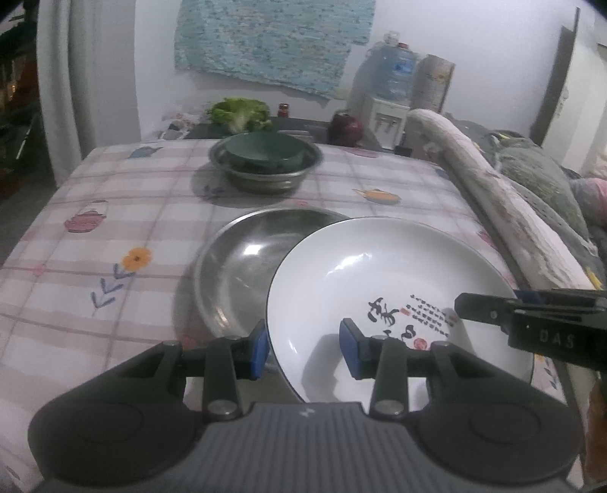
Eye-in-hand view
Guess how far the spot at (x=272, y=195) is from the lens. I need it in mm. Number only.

393

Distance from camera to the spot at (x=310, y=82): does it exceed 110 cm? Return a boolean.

True

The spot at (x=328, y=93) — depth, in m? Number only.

1.833

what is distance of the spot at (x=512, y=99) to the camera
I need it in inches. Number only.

65.0

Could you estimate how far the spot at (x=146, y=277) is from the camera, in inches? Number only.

10.3

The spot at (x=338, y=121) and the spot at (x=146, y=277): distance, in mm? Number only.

596

